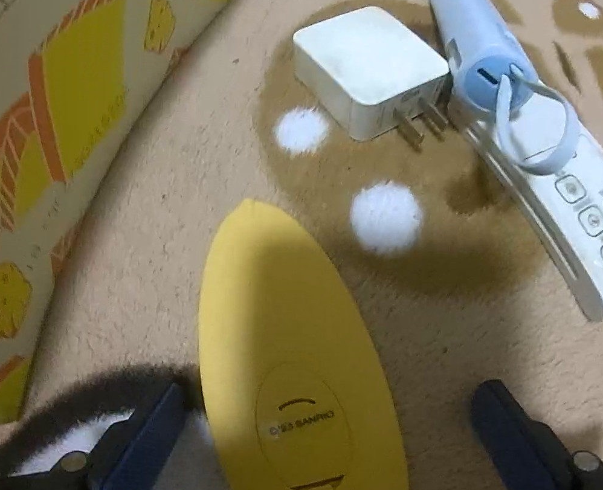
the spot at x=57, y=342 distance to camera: 11.8 centimetres
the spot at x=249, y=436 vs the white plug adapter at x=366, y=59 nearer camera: the spot at x=249, y=436
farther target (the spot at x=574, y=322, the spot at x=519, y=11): the spot at x=519, y=11
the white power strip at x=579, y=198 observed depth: 10.6 centimetres
